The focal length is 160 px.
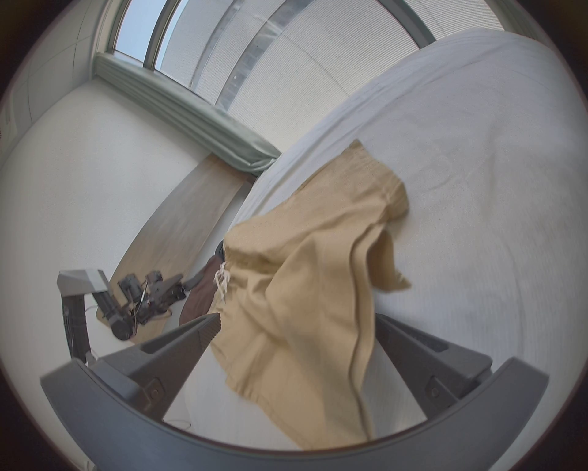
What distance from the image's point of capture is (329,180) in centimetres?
27.4

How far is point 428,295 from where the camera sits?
3.30 inches

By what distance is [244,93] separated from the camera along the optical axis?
2.970 ft

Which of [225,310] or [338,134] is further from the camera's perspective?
[338,134]

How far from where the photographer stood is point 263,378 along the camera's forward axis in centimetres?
14.4

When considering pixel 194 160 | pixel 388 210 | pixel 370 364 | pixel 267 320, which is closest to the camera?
pixel 370 364

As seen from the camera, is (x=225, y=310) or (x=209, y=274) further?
(x=209, y=274)

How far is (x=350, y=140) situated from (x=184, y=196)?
1094mm

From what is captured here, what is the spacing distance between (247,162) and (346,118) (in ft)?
3.15

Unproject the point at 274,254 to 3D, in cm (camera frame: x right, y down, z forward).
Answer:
(-2.6, 2.5, 20.6)

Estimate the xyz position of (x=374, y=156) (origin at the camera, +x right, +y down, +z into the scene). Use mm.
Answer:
(124, -122, 214)

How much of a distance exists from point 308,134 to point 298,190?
0.66 metres

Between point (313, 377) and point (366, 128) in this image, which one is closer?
point (313, 377)

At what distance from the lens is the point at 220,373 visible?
219 millimetres

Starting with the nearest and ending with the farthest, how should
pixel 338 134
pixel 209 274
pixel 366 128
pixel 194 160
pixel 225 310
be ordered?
pixel 366 128
pixel 225 310
pixel 338 134
pixel 209 274
pixel 194 160

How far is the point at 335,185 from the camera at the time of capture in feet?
0.78

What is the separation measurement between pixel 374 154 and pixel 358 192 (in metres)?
0.10

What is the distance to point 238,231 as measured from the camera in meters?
0.41

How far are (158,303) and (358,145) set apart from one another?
50.7 centimetres

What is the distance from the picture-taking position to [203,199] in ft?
3.37

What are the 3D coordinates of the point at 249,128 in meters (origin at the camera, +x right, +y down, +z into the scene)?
(-0.356, -0.838, 1.077)

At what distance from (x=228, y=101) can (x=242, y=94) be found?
133mm

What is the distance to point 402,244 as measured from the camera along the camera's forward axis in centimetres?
11.9
